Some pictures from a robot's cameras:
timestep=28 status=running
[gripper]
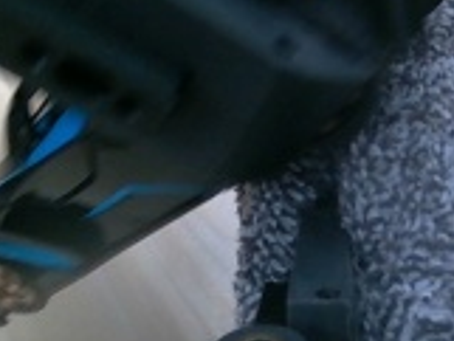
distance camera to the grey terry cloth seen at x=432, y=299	78 mm
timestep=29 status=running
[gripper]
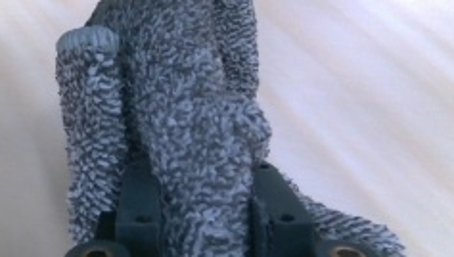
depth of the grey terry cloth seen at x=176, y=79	95 mm
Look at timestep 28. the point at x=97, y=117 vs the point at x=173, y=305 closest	the point at x=97, y=117
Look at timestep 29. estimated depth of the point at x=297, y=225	75 mm
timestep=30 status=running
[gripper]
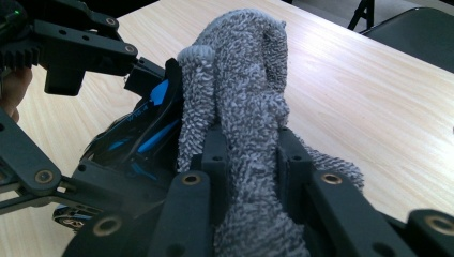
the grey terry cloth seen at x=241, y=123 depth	88 mm
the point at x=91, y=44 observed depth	120 mm
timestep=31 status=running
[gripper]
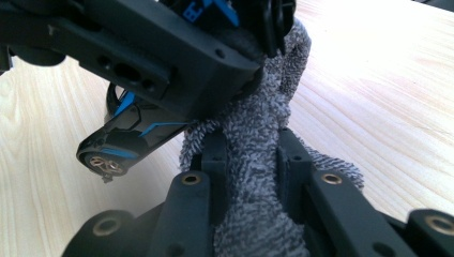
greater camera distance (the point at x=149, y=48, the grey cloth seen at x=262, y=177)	the grey cloth seen at x=262, y=177
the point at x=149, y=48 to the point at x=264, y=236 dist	60 mm
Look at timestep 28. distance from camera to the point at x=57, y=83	74 mm
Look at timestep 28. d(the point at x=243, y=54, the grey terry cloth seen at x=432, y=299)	41 mm
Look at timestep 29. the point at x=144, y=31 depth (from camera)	102 mm
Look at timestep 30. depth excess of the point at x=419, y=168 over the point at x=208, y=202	171 mm
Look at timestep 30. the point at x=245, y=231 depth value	71 mm
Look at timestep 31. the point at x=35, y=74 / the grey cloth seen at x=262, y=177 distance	423 mm
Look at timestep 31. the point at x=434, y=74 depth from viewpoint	241 mm
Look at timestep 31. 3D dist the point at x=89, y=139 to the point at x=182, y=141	131 mm
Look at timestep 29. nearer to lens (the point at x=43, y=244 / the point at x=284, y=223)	the point at x=284, y=223
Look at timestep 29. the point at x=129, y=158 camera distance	95 mm
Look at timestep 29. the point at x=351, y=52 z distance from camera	206 mm
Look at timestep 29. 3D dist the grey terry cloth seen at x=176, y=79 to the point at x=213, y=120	13 mm
